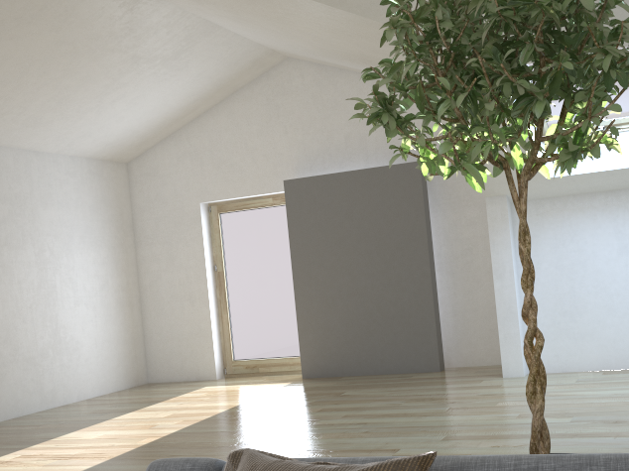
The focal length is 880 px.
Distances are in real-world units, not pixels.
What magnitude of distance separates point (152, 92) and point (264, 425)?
428 cm

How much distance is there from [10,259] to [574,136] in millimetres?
7920

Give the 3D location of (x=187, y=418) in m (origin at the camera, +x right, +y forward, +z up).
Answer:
(-1.11, 7.65, -1.60)

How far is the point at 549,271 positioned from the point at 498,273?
18.8 inches

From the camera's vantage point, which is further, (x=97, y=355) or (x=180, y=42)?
(x=97, y=355)

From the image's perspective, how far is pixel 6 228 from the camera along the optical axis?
359 inches

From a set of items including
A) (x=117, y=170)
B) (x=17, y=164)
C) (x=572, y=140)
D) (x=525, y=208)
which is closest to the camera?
(x=572, y=140)

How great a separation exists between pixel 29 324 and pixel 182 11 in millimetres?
3609

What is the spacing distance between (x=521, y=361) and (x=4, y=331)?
5107 mm

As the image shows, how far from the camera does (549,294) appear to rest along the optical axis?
8.25m

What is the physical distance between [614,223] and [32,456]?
17.6 ft

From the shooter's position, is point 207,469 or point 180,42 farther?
point 180,42

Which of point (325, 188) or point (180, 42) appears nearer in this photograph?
point (180, 42)

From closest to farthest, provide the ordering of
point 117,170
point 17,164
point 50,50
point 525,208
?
point 525,208 → point 50,50 → point 17,164 → point 117,170

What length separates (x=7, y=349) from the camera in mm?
8921

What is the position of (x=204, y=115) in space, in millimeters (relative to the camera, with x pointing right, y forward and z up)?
(-1318, 10729, 1443)

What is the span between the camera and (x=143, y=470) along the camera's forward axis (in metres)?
5.59

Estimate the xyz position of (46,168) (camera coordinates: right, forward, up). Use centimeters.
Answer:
(-293, 977, 73)

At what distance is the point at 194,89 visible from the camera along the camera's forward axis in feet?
32.8

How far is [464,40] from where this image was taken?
213 centimetres

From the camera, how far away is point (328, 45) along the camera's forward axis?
8028 millimetres

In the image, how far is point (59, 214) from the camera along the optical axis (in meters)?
9.87

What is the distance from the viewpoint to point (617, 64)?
2.19 meters
